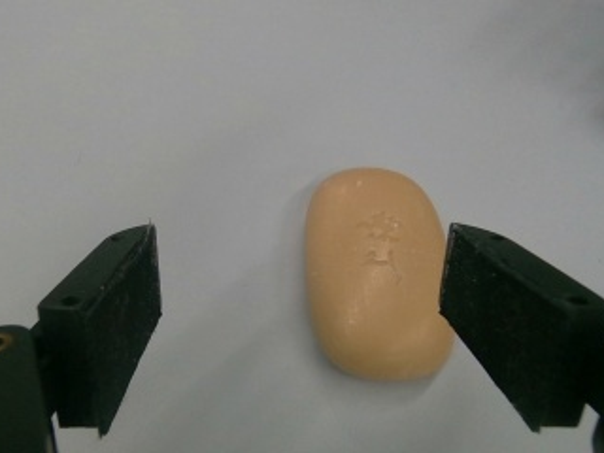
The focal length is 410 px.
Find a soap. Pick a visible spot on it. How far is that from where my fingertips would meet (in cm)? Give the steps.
Where the fingertips would meet: at (293, 254), depth ≈ 11.4 cm
Soap: at (378, 268), depth ≈ 15.4 cm
Forward = object depth − fingertip depth = 15.4 − 11.4 = 4.0 cm
Right of the fingertips ≈ 3.5 cm
Down from the fingertips ≈ 0.8 cm
Straight-line distance = √(forward² + right² + down²) = √(4.0² + 3.5² + 0.8²) = 5.4 cm
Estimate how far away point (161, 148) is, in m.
0.22
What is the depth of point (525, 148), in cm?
21.5
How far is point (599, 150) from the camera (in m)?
0.21
